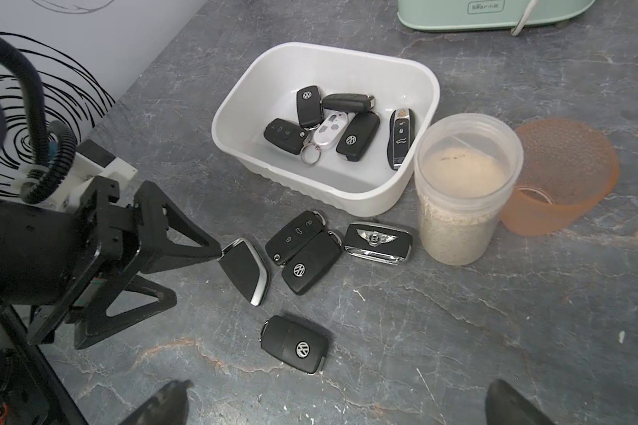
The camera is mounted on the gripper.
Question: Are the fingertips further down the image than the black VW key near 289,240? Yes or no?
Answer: Yes.

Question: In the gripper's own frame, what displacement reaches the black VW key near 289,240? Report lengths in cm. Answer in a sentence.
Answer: In the gripper's own frame, the offset from the fingertips to the black VW key near 289,240 is 5.3 cm to the left, 8.2 cm down and 21.7 cm forward.

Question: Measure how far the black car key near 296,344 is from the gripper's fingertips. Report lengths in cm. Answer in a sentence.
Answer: The black car key near 296,344 is 19.8 cm away.

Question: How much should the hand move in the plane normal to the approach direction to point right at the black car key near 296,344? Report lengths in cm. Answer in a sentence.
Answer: Go 3.9 cm to the left and 13.7 cm down.

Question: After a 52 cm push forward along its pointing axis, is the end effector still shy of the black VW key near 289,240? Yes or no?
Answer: No

